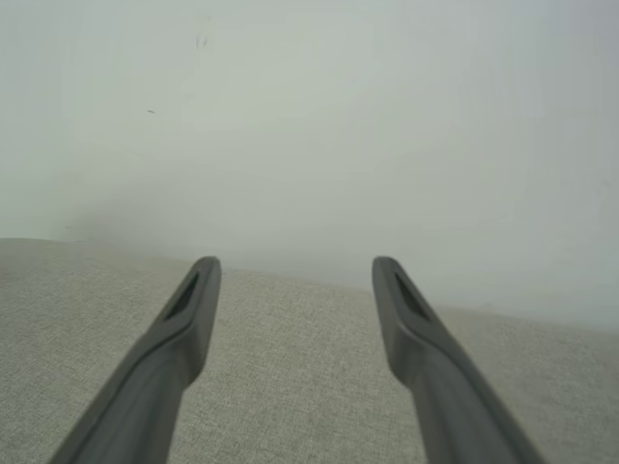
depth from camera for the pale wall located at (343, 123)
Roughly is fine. About 0.50 meters.
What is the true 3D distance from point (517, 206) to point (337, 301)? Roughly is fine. About 0.26 meters.
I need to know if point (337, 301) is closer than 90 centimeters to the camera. Yes.
